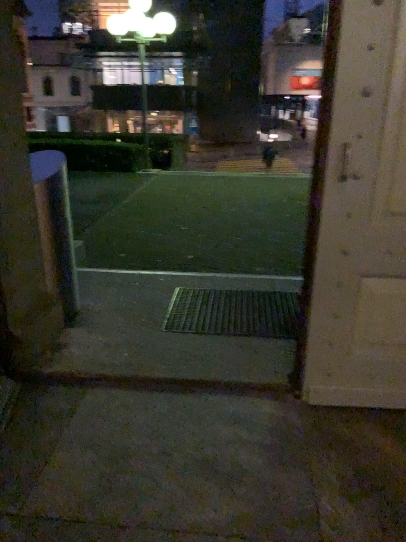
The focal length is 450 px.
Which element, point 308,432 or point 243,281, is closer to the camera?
point 308,432

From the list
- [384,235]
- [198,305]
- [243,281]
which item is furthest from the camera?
[243,281]

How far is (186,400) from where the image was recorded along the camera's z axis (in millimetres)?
2148

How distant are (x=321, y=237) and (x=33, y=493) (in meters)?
1.48

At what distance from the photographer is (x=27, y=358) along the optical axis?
7.70 ft

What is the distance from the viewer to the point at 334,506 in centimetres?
160

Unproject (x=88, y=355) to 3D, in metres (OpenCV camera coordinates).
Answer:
(-0.62, 0.50, 2.48)

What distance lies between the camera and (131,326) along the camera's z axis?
2850 mm

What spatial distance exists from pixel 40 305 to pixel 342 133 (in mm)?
1746

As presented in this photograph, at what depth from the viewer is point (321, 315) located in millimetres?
1990

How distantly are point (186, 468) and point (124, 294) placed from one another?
5.78 feet

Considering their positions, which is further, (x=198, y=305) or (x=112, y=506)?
(x=198, y=305)

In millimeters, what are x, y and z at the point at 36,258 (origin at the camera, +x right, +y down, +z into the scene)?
(-867, -35, 2354)

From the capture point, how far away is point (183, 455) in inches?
71.7

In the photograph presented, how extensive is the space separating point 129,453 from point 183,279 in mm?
1973

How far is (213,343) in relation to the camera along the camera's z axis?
2648 mm

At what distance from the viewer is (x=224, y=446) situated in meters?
1.87

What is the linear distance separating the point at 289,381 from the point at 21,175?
1673 mm

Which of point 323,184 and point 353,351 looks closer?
point 323,184

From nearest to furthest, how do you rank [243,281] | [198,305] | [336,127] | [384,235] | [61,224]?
[336,127] < [384,235] < [61,224] < [198,305] < [243,281]

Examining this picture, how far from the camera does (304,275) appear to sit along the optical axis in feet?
6.72

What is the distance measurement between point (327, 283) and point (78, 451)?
4.09 ft

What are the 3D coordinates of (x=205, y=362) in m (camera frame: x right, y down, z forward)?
(0.02, 0.52, 2.44)
